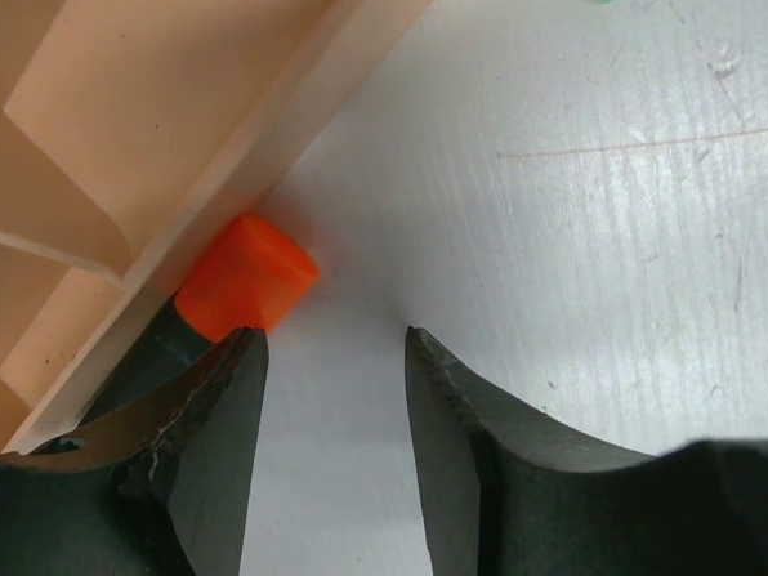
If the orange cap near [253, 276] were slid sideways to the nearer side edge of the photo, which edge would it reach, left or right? left
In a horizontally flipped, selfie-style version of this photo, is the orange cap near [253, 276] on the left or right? right
